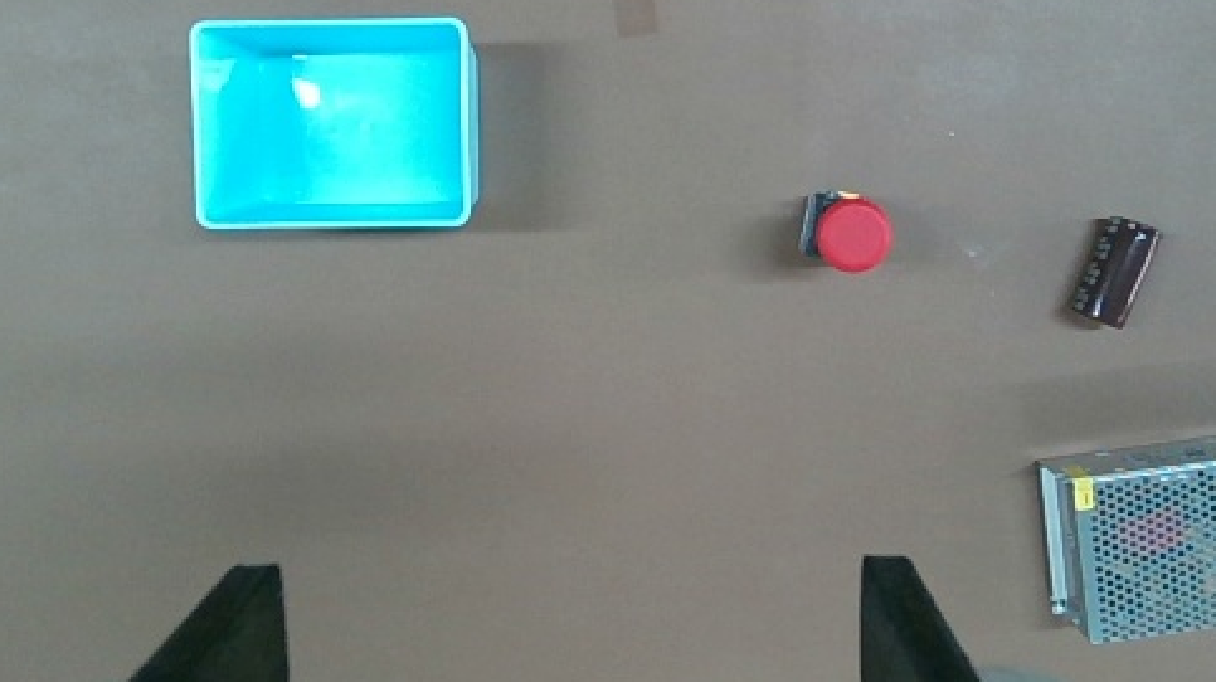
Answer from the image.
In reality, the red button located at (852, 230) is 3.7 centimetres wide.
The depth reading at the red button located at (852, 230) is 50.6 centimetres.
